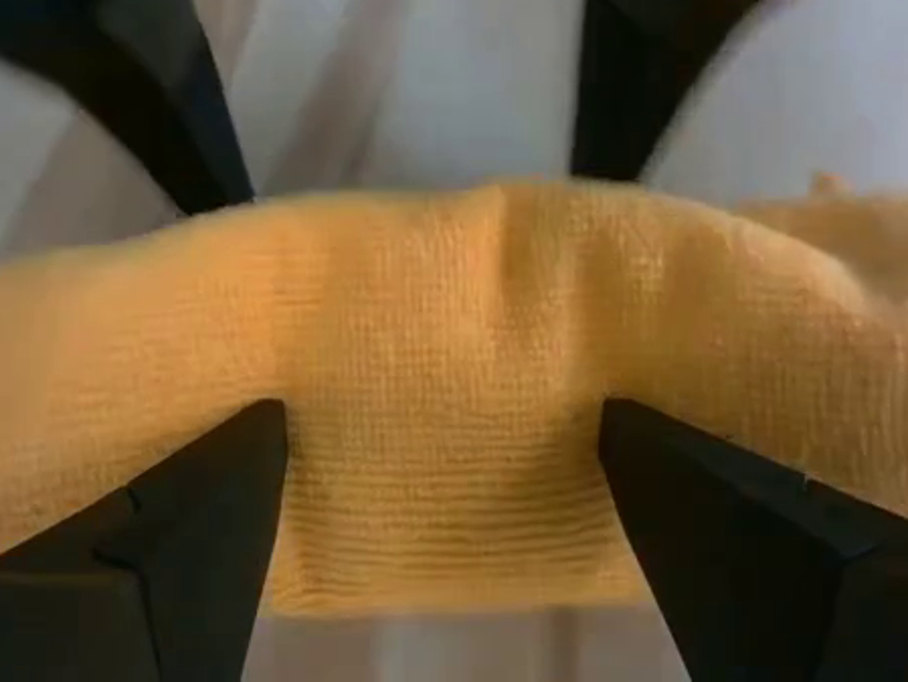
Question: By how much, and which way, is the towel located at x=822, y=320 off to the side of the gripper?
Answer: right 0.054 m

